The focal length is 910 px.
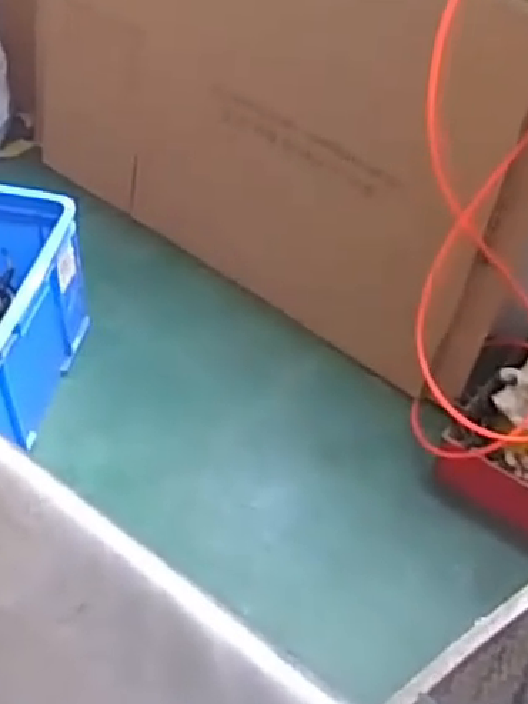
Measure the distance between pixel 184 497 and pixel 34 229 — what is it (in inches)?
22.14

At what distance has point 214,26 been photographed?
1.790 m

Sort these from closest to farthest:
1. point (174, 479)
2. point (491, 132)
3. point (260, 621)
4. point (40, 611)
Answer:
point (40, 611), point (491, 132), point (260, 621), point (174, 479)

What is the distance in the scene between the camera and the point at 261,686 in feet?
1.904

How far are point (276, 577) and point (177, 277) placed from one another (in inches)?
28.46

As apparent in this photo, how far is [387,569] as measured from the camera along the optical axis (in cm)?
153.2

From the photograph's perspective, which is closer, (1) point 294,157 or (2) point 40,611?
(2) point 40,611

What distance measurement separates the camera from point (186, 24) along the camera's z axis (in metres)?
1.811

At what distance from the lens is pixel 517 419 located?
161.4 cm

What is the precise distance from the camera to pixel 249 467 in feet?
5.527

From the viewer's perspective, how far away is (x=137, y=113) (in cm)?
197.2

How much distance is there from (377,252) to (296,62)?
1.271ft

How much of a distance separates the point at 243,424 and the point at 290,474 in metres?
0.139

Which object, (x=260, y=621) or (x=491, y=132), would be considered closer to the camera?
(x=491, y=132)

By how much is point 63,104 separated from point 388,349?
3.104 feet

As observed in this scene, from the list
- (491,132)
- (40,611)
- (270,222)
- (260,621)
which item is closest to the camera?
(40,611)

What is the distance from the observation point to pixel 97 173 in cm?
209.2

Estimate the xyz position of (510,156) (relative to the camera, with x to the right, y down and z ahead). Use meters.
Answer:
(0.381, -0.302, 1.425)

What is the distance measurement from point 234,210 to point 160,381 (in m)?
0.419

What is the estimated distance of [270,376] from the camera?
5.926 feet

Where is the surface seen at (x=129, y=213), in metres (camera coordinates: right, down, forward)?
(-0.304, -0.311, 2.067)

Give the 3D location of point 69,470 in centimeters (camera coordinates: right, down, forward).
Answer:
(-35.1, 21.4, 163.1)
